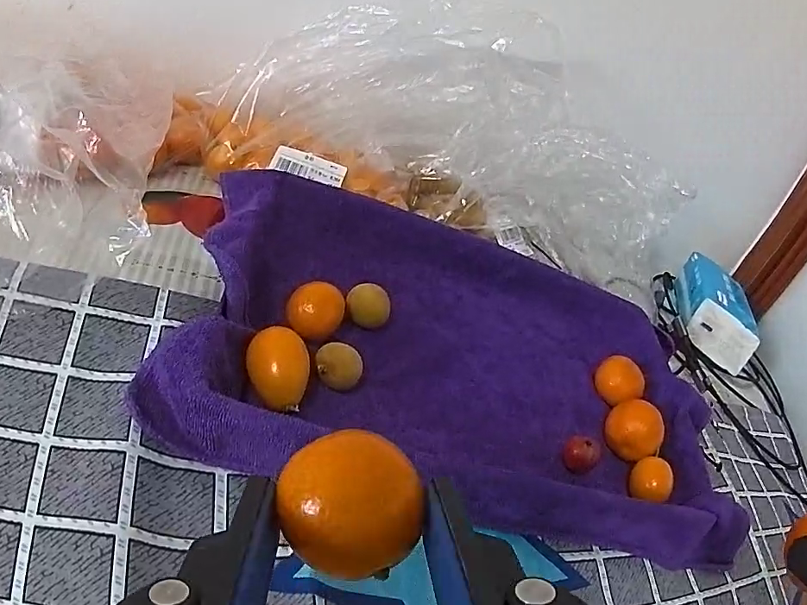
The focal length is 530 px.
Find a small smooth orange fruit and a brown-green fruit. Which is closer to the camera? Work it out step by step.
Small smooth orange fruit: pixel (350, 499), depth ≈ 10.3 cm
Brown-green fruit: pixel (337, 359), depth ≈ 27.0 cm
Depths: 10.3 < 27.0
Closer: small smooth orange fruit
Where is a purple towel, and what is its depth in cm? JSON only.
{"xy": [485, 359], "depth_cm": 33.9}
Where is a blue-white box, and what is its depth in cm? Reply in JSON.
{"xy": [715, 312], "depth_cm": 46.0}
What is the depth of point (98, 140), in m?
0.284
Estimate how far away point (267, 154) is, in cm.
37.8
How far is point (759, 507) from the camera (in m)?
0.344
